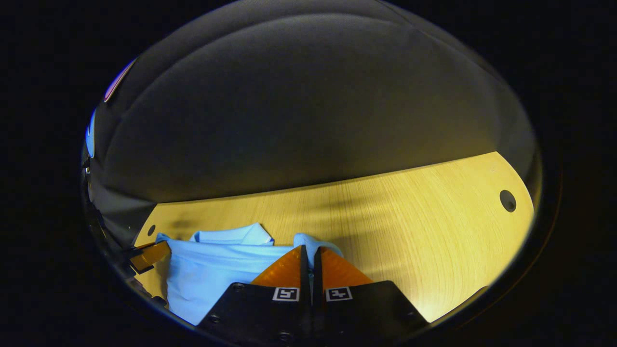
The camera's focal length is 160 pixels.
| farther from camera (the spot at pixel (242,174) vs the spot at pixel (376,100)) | spot at pixel (242,174) |
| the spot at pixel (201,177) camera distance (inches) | 8.1 |
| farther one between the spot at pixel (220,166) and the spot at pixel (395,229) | spot at pixel (220,166) |
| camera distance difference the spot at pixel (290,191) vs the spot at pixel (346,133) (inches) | 2.9 |
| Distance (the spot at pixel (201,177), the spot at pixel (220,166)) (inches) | 2.3 |
